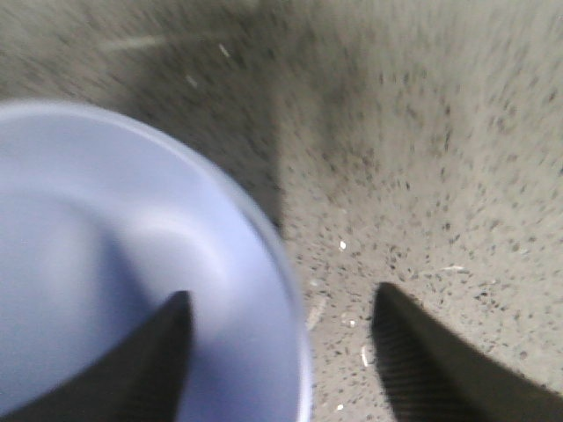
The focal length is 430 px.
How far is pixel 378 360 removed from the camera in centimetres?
11.0

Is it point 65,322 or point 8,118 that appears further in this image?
point 65,322

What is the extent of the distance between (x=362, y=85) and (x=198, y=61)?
0.232 feet

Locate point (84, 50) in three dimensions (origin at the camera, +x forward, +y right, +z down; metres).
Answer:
(0.191, -0.088, -0.066)

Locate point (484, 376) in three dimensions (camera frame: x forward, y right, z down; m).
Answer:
(0.072, 0.033, 0.029)

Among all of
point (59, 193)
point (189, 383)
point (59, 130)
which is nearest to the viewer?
point (189, 383)

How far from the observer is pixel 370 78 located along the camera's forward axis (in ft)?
0.581

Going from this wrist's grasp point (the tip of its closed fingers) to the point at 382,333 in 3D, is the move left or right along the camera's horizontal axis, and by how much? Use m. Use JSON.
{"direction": "right", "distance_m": 0.023}

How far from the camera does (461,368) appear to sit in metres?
0.074

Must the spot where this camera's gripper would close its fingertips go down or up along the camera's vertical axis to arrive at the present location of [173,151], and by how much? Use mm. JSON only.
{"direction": "up", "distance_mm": 46}

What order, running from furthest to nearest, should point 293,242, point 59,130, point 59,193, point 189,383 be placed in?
point 293,242 → point 59,193 → point 59,130 → point 189,383

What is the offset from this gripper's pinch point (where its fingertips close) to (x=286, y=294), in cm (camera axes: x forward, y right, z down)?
(0.3, 0.0, -0.6)

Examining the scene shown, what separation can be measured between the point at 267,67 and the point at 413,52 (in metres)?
0.059

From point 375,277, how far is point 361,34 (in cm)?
10.1

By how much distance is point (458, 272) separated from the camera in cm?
17.9

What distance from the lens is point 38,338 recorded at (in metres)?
0.177

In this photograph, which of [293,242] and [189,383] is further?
[293,242]

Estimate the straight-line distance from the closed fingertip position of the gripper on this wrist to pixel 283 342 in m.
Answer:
0.025

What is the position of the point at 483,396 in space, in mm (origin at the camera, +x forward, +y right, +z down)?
(66, 30, 29)

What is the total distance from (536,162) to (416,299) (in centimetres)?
7.2

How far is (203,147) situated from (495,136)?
0.121 meters

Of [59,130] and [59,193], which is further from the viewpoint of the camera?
[59,193]

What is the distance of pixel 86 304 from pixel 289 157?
0.347 ft

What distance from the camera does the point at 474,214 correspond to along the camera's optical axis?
6.93 inches

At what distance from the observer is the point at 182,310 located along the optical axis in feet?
0.329

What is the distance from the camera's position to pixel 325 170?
18.3 cm

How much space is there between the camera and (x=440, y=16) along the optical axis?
17.1cm
